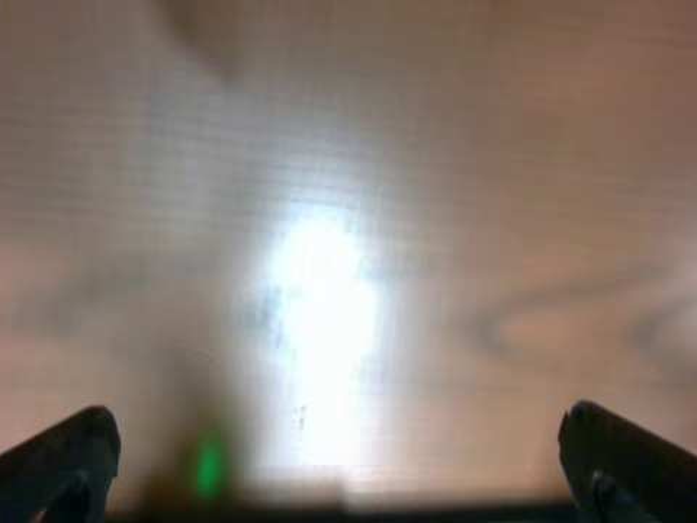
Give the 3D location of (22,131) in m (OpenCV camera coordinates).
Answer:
(-0.118, -0.047, 0.168)

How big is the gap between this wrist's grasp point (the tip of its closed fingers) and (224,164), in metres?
0.12

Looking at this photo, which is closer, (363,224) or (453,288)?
(363,224)

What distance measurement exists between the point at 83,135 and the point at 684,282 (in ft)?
0.94

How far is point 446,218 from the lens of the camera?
0.21m

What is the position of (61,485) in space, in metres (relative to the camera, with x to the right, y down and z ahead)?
(-0.047, 0.037, 0.076)

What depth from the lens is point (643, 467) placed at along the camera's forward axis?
2.84 inches

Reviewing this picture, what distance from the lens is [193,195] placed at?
18.8 cm

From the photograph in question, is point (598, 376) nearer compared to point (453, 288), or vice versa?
point (453, 288)

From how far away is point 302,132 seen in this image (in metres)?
0.18

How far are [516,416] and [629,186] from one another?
0.498 feet

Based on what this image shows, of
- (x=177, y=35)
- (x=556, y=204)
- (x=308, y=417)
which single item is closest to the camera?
(x=177, y=35)

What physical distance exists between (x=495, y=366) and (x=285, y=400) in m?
0.12

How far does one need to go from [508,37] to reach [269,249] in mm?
124

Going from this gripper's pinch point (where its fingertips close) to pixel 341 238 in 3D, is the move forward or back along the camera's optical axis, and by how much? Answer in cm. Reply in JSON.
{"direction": "forward", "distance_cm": 11.2}

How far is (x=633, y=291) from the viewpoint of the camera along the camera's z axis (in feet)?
0.80

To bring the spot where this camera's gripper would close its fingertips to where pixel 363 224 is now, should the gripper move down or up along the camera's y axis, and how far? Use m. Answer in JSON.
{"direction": "up", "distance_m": 0.050}

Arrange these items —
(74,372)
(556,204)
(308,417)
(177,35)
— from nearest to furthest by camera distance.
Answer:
(177,35) < (556,204) < (74,372) < (308,417)

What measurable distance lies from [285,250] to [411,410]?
0.13 m

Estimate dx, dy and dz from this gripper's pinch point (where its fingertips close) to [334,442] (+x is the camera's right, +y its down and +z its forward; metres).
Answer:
(-0.006, 0.075, 0.188)

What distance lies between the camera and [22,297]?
0.672 feet

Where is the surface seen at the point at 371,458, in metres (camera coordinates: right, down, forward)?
(0.014, 0.124, 0.296)

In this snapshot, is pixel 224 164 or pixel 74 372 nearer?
pixel 224 164

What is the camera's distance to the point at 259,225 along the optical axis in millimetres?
199

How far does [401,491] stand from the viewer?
0.32m

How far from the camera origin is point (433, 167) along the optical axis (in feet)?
0.64

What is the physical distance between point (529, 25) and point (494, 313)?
0.435 feet
